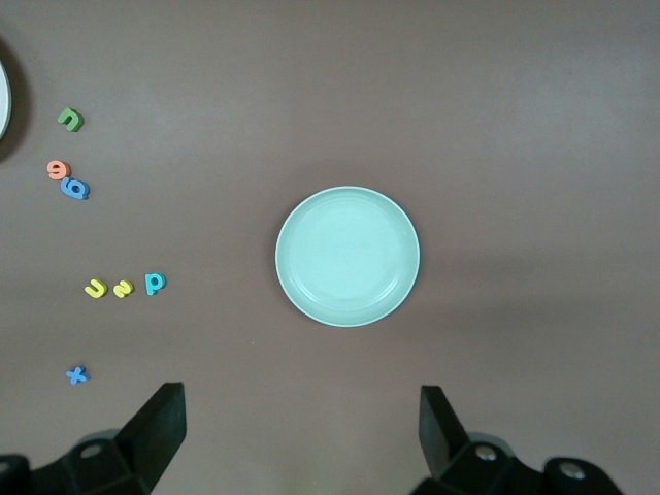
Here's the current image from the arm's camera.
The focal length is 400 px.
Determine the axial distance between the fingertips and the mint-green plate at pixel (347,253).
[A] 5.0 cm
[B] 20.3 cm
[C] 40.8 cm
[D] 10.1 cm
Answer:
C
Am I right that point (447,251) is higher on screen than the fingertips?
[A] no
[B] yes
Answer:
B
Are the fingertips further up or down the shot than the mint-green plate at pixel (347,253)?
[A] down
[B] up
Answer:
A
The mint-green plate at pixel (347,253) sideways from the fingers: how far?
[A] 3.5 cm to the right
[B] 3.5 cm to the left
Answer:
A
